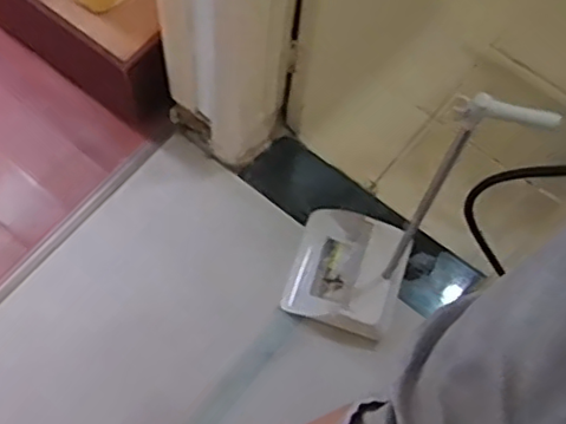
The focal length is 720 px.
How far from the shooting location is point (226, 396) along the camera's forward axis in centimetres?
167.4

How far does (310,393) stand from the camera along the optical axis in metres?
1.661

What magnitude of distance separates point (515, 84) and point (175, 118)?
38.34 inches

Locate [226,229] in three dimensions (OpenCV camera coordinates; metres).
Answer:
(-0.133, 0.041, 1.672)

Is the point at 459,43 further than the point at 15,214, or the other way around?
the point at 459,43

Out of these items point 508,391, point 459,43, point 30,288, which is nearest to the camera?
point 508,391

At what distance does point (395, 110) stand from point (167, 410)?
945 millimetres

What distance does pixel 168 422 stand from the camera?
5.473ft

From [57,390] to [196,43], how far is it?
2.781 ft

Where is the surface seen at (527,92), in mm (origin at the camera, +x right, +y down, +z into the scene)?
(680, -332, 2036)

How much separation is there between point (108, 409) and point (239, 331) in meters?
0.357

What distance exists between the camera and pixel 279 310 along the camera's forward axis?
164.0 centimetres

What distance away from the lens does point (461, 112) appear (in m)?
0.989

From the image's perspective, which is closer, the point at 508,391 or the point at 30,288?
the point at 508,391

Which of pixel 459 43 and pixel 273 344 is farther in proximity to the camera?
pixel 459 43

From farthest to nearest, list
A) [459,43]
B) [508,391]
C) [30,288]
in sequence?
1. [459,43]
2. [30,288]
3. [508,391]

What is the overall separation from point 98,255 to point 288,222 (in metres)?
0.449

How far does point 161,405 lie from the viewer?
5.464 ft

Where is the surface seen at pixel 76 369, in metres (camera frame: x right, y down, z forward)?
(-0.477, 0.363, 1.631)

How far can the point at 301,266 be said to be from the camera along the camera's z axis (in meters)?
1.666

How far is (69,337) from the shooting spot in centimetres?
162.3

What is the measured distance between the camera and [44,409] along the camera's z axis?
1.614 meters

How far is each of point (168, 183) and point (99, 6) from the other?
1.402 ft
